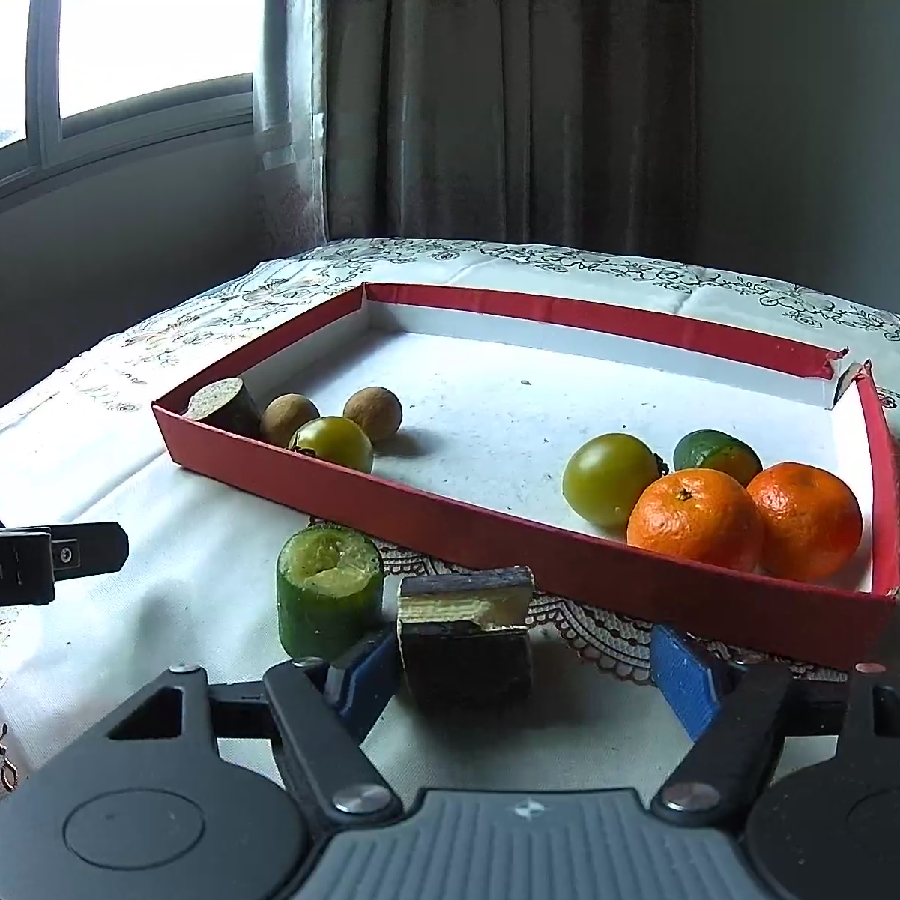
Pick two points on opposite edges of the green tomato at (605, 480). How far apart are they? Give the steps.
Real span ≈ 3.4 cm
Edges: (581, 515), (636, 438)
Apparent span = √((636 − 581)² + (515 − 438)²) = 95 px
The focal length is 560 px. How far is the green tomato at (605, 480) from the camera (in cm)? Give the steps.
Depth = focal length × real span ÷ apparent span = 560 × 3.4 ÷ 95 = 20.0 cm
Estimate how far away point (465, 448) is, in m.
0.250
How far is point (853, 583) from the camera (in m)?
0.167
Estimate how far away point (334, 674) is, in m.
0.098
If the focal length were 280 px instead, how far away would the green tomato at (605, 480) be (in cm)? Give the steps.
Depth = focal length × real span ÷ apparent span = 280 × 3.4 ÷ 95 = 10.0 cm
